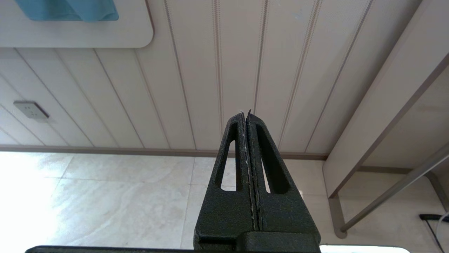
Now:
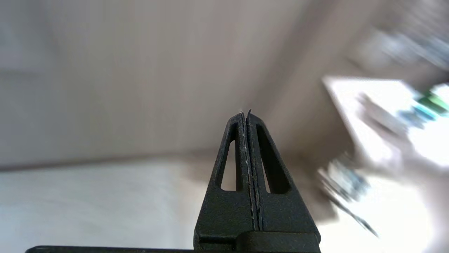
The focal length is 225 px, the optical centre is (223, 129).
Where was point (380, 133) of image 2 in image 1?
out of view
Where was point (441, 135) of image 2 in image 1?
out of view
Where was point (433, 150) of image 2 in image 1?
out of view
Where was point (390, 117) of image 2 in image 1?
out of view
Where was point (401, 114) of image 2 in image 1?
out of view
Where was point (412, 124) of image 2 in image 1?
out of view
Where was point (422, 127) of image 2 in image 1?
out of view
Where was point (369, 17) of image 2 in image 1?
out of view
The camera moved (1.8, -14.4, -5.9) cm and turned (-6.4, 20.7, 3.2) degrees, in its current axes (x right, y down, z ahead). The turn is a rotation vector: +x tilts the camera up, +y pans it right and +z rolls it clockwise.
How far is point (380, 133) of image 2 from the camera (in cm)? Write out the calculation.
Match in image 1: out of view, so can't triangulate
Depth by eye ≈ 55.5 cm
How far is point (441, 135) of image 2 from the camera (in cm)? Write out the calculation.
Match in image 1: out of view, so can't triangulate
Depth by eye ≈ 56.9 cm
